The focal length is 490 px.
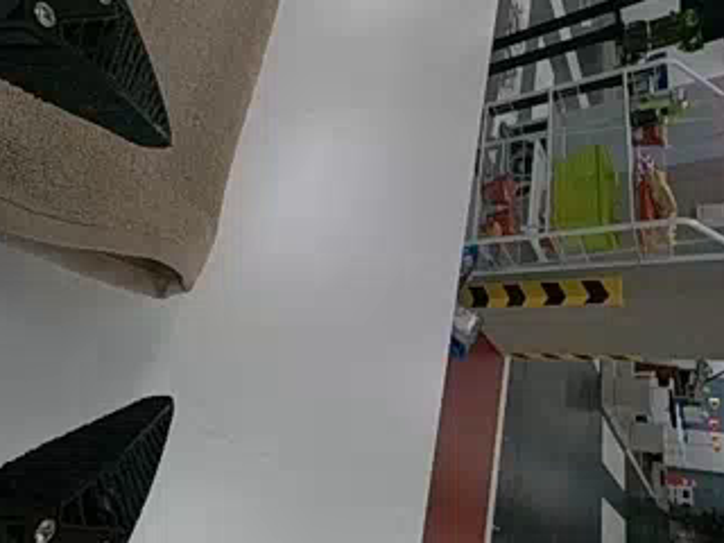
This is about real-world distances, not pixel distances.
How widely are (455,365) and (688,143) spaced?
1.552 meters

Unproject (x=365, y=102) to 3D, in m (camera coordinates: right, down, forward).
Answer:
(0.003, -0.170, 0.494)

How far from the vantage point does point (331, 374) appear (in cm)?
41.9

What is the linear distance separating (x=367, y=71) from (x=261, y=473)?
0.391 meters

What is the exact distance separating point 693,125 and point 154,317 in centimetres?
262.9

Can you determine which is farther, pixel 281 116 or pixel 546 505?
pixel 546 505

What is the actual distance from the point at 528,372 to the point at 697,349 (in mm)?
1358

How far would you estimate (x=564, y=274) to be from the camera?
2.322m

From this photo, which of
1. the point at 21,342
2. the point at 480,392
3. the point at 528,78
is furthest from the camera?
the point at 528,78

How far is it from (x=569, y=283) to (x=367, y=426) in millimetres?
2088

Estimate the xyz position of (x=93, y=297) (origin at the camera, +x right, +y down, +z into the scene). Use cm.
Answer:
(-14.2, 1.4, 26.1)

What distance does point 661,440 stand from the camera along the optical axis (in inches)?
281.59

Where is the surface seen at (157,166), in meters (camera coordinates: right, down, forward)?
(-0.121, -0.062, 0.291)

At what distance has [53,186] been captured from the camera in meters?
0.239

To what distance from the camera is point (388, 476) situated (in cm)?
47.8

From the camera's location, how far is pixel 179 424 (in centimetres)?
29.7

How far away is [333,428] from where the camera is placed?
1.364ft

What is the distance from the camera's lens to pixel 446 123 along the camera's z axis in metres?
0.659

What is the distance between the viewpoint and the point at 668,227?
5.209 ft

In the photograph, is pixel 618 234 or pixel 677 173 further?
pixel 677 173

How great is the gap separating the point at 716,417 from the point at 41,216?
13.034 metres

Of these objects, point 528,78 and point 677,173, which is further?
point 528,78

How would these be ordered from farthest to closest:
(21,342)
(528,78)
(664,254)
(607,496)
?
(607,496) → (528,78) → (664,254) → (21,342)
